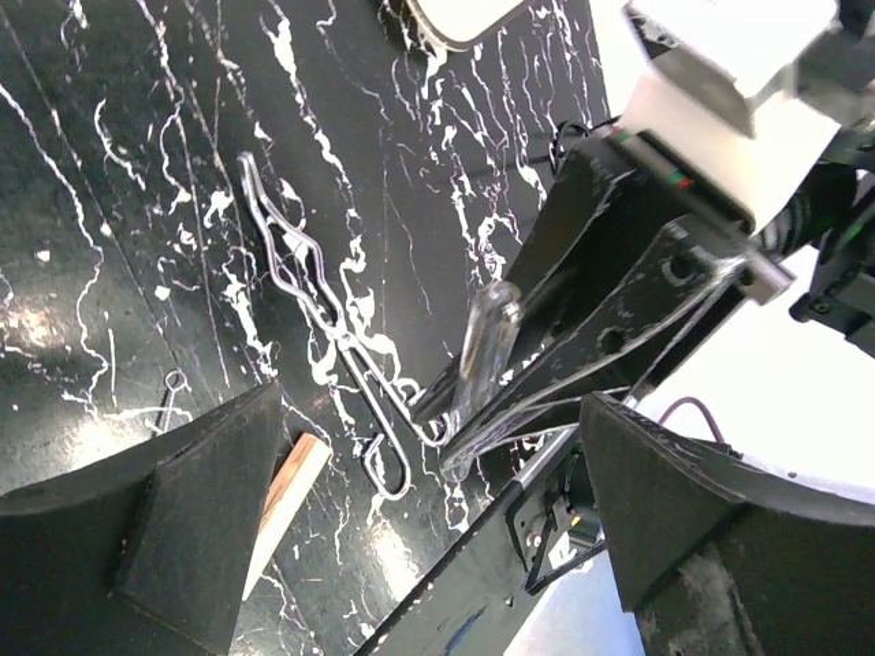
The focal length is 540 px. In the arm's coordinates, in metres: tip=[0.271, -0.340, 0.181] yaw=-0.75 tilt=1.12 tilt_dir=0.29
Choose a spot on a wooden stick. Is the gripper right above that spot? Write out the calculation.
Wooden stick: pixel (295, 477)
Going straight down, the gripper lands at: (189, 373)
Offset right in the image ≈ 0.052 m
Offset up in the image ≈ -0.058 m
Image right, in the arm's axes = (cos(yaw), sin(yaw)) = (cos(-0.75), sin(-0.75)) = (0.732, -0.682)
Image up, in the arm's axes = (-sin(yaw), cos(yaw)) = (0.682, 0.732)
Move = offset right × image right + offset up × image up = 0.052 × (0.732, -0.682) + (-0.058) × (0.682, 0.732) = (-0.001, -0.078) m
Target = tip + move = (0.271, -0.340) + (-0.001, -0.078) = (0.270, -0.418) m
Distance to move = √((-0.001)² + (-0.078)²) = 0.078 m
Lined up (within 0.02 m)? 0.078 ≥ 0.02, so no
